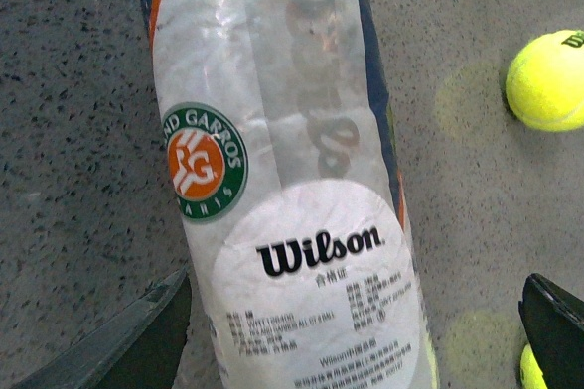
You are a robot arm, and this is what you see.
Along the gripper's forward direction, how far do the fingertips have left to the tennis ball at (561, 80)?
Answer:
17 cm.
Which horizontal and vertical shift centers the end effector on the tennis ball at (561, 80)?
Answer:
14 cm right, 1 cm up.
